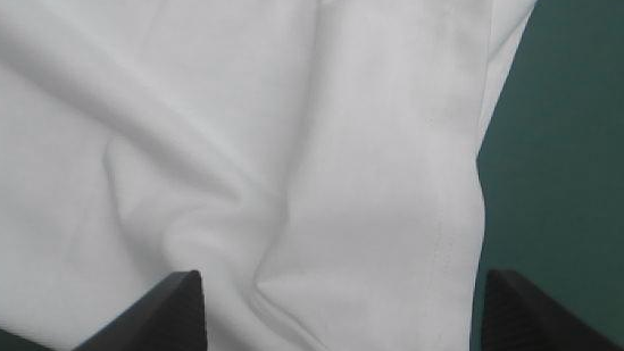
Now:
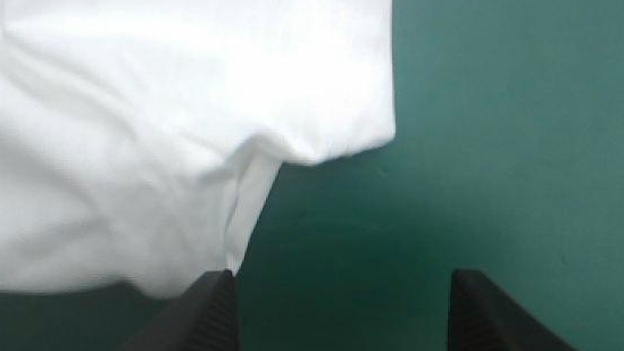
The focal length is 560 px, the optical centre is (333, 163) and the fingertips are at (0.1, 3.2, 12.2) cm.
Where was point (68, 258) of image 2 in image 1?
out of view
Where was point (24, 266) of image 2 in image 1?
out of view
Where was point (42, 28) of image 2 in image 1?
[277, 288]
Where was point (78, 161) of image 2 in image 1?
out of view
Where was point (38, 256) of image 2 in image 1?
out of view
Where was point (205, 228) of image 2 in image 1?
out of view
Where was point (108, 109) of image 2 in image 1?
[309, 344]
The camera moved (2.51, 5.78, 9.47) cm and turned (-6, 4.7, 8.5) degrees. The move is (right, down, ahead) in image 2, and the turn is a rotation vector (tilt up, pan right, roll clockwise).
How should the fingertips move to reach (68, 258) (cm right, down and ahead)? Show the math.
Same point in image 1: out of view, so can't triangulate
Depth ≈ 13.9 cm
Right of the camera = (x - centre x) · depth / focal length = (68 - 333) · 13.9 / 560 = -6.6 cm
Down from the camera = (y - centre y) · depth / focal length = (258 - 163) · 13.9 / 560 = 2.4 cm
Offset = (right, down, depth) - fingertips = (-6.6, 2.4, 13.9) - (0.1, 3.2, 12.2) = (-6.7, -0.8, 1.7) cm
Between the fingers? no
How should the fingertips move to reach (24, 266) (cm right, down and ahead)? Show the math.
Same point in image 1: out of view, so can't triangulate
Depth ≈ 14.2 cm
Right of the camera = (x - centre x) · depth / focal length = (24 - 333) · 14.2 / 560 = -7.8 cm
Down from the camera = (y - centre y) · depth / focal length = (266 - 163) · 14.2 / 560 = 2.6 cm
Offset = (right, down, depth) - fingertips = (-7.8, 2.6, 14.2) - (0.1, 3.2, 12.2) = (-7.9, -0.6, 2.0) cm
Between the fingers? no
